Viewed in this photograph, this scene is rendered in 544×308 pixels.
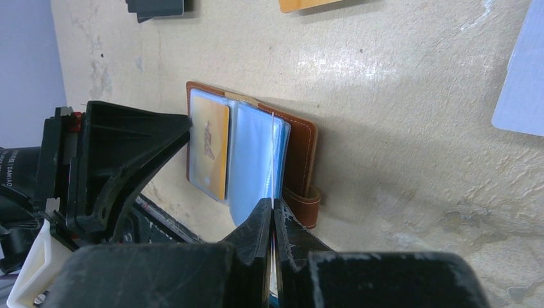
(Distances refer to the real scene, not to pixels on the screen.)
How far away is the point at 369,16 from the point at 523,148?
0.317ft

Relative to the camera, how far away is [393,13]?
141 mm

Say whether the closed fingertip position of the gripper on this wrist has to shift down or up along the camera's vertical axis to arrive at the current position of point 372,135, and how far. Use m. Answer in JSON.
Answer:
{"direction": "up", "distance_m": 0.039}

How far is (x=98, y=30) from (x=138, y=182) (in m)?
0.28

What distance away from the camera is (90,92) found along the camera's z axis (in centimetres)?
46.1

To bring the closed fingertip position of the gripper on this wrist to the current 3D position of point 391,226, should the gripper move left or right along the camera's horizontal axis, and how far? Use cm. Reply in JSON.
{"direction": "right", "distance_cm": 7.0}

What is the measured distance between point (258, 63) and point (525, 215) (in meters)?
0.18

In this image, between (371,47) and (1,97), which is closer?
(371,47)

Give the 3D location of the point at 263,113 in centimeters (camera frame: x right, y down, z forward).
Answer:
(-0.9, -3.0, 18.6)

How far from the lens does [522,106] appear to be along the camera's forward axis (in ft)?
0.34

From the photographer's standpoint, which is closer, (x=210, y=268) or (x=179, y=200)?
(x=210, y=268)

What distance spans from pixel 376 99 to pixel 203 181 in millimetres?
178

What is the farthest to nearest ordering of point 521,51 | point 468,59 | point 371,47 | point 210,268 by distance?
point 371,47 → point 468,59 → point 521,51 → point 210,268

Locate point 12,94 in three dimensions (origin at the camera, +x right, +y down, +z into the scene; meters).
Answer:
(-0.539, -0.129, 0.560)

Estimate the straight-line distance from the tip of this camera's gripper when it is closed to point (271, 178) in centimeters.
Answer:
3.0

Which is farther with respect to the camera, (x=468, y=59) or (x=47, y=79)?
(x=47, y=79)

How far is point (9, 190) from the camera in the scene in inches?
7.05

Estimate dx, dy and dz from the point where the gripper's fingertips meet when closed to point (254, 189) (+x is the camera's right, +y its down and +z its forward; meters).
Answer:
(-0.014, -0.004, 0.049)

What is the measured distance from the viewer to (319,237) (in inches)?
7.95

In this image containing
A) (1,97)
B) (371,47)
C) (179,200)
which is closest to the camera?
(371,47)

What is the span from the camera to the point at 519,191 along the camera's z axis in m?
0.12

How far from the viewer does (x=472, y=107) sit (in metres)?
0.13

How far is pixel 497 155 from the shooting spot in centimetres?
12.5

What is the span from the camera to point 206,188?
264mm

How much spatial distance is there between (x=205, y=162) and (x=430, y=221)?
0.609ft

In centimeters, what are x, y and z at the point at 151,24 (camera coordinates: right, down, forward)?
(-13.3, -14.2, 29.3)

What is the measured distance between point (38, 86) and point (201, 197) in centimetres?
55.1
